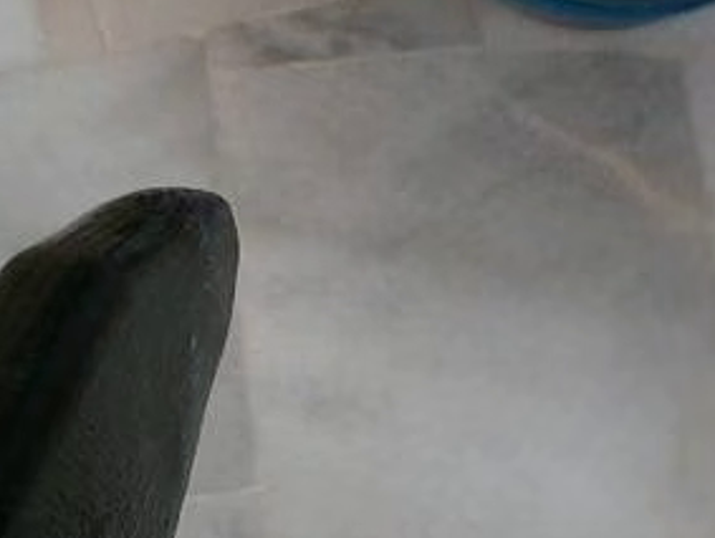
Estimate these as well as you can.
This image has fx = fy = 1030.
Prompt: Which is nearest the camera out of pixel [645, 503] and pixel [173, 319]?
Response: Pixel [173, 319]

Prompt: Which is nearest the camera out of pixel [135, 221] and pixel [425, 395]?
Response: Pixel [135, 221]

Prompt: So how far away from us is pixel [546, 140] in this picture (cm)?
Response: Approximately 61.7 cm

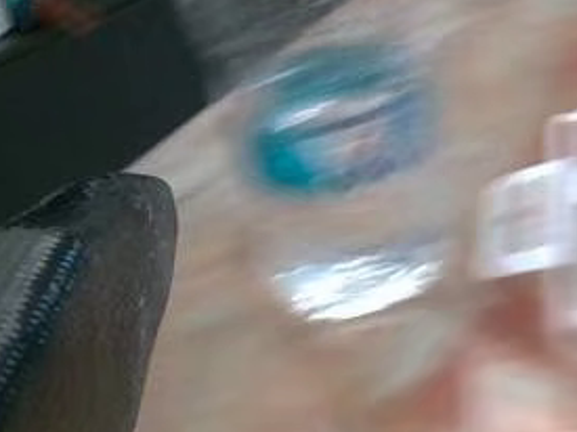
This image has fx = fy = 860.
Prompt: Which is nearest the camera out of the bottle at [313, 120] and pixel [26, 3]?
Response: The bottle at [313, 120]

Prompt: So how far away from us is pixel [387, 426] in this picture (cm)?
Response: Approximately 19.7 cm

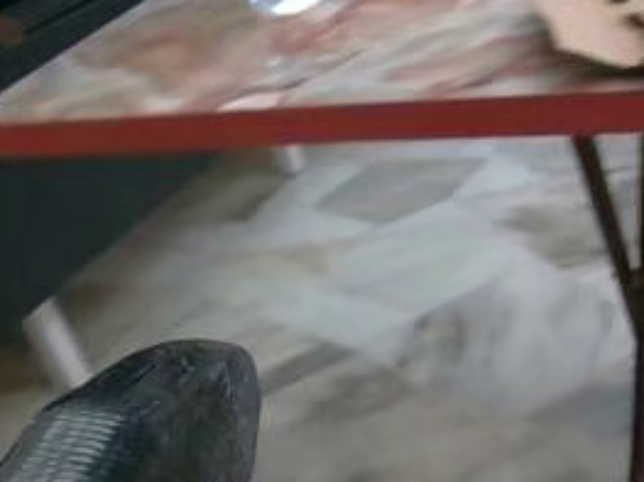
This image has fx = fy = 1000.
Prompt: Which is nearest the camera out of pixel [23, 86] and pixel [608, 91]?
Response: Pixel [608, 91]

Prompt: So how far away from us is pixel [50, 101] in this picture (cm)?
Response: Approximately 50.8 cm

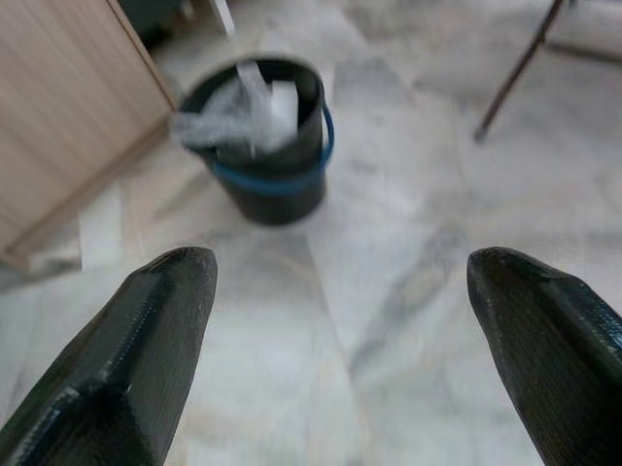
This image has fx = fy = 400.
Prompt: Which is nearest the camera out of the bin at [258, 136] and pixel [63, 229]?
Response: The bin at [258, 136]

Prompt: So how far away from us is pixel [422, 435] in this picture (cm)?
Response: Approximately 60.3 cm

